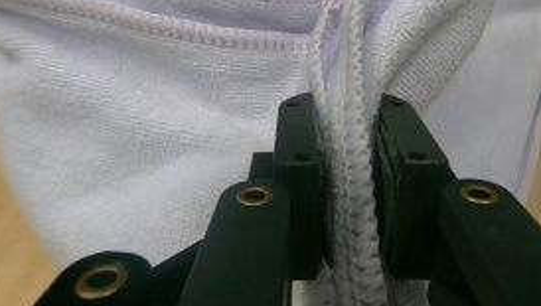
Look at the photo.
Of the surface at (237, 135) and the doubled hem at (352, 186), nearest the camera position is the doubled hem at (352, 186).
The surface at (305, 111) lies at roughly 4.3 inches from the camera.
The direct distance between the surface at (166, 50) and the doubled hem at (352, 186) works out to 3.9 inches.
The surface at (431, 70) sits 5.2 inches from the camera.
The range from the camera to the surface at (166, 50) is 6.3 inches.
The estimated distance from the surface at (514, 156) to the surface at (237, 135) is 4.5 inches.
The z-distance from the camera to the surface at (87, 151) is 6.9 inches.
